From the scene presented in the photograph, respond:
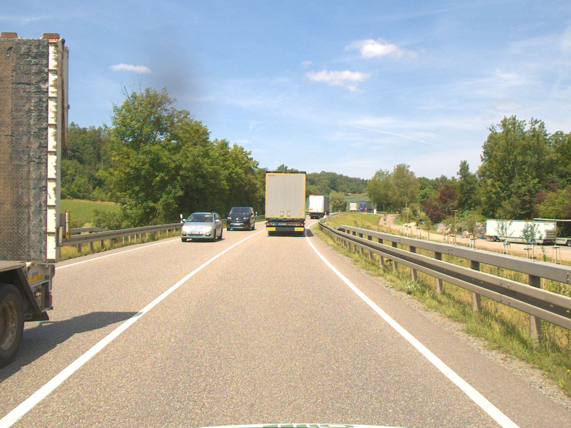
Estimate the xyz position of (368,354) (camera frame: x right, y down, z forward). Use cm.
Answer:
(94, 151, 655)

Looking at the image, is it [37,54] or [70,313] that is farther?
[70,313]

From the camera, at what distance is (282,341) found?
274 inches

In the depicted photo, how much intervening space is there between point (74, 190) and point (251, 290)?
16.0ft

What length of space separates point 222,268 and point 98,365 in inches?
392

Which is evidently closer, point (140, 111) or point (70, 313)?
point (70, 313)

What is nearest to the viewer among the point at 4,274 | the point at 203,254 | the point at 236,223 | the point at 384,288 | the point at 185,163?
the point at 4,274

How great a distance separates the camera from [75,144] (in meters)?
7.47

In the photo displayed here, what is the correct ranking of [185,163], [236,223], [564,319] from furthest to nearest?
[185,163]
[236,223]
[564,319]

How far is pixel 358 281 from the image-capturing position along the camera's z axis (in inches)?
523

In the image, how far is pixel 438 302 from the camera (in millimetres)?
9833

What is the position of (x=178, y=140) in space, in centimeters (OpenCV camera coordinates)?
(-1010, -665, 5428)

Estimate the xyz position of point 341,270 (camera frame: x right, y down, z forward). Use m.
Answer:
(1.54, 1.48, 15.85)

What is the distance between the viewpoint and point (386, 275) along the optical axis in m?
14.4

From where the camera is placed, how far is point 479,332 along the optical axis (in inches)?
301

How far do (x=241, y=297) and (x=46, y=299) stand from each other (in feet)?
14.7

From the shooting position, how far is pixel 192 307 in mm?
9288

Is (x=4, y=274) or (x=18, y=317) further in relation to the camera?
(x=18, y=317)

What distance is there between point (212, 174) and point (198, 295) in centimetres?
5012

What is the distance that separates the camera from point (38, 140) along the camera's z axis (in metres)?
7.46

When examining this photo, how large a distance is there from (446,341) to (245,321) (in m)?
2.73

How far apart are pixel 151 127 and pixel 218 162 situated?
11.9 metres

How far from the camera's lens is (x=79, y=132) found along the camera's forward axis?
7.46 meters
